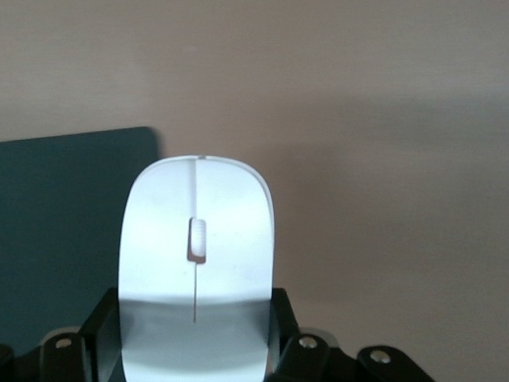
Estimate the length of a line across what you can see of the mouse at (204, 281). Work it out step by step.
Actual size ≈ 5.6 cm
Opposite edges: (118, 281), (271, 281)
Apparent size = 271 − 118 = 153 px
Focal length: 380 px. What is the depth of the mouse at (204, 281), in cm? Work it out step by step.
Distance from the camera = focal length × actual size ÷ apparent size = 380 × 5.6 ÷ 153 = 13.9 cm
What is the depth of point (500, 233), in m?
0.264
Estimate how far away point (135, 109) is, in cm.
26.5
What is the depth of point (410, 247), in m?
0.270
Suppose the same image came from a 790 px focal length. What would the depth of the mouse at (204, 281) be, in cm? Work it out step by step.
Distance from the camera = focal length × actual size ÷ apparent size = 790 × 5.6 ÷ 153 = 28.9 cm
